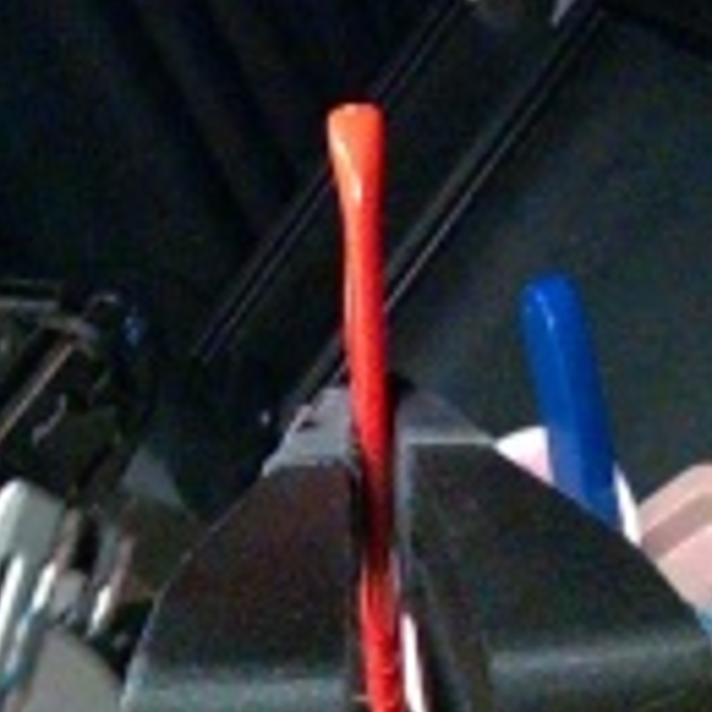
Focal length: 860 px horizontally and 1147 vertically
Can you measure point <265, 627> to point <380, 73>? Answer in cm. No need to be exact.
69

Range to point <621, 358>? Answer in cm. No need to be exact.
47

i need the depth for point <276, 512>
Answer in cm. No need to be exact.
10

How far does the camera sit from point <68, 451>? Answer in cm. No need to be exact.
57

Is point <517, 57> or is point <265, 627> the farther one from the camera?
point <517, 57>

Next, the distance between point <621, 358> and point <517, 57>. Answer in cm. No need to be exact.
25

